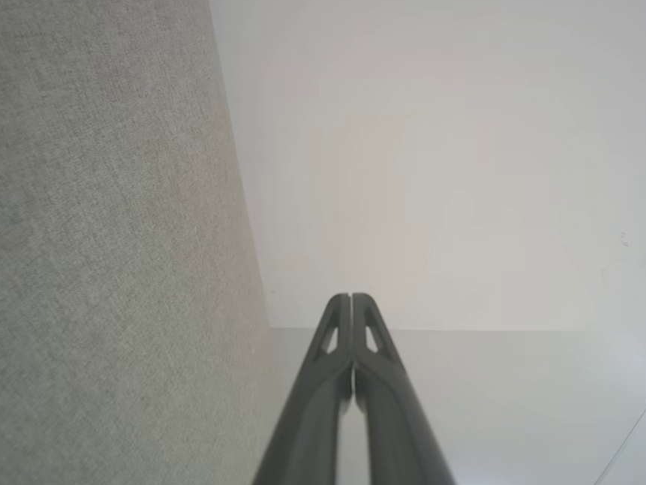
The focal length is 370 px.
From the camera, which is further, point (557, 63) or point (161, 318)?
point (557, 63)

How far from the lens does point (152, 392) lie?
0.754ft

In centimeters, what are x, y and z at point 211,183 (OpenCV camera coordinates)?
(-9.3, -5.1, 31.2)

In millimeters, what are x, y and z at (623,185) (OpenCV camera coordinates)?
(430, -83, 473)

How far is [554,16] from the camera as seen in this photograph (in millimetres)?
394

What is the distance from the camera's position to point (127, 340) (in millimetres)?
206

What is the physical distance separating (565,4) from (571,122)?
141mm

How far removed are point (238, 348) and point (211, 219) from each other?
5.78 inches

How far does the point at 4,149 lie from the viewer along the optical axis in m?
0.138

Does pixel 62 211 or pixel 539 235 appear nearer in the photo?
pixel 62 211

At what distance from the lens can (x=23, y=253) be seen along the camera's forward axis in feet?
0.483

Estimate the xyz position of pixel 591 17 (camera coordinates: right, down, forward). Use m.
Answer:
(0.317, -0.267, 0.387)

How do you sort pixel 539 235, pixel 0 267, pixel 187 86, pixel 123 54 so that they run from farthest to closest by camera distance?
pixel 539 235, pixel 187 86, pixel 123 54, pixel 0 267

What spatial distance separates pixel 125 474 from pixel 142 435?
0.069 ft

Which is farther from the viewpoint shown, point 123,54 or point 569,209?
point 569,209

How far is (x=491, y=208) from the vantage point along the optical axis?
53.3 centimetres

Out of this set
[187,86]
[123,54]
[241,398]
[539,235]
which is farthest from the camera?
[539,235]

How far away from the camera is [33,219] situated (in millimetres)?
150

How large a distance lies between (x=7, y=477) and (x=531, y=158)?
0.575m

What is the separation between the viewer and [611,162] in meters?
0.462

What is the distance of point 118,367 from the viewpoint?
0.199 meters

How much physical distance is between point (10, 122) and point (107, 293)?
87mm

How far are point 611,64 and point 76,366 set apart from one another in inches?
23.26
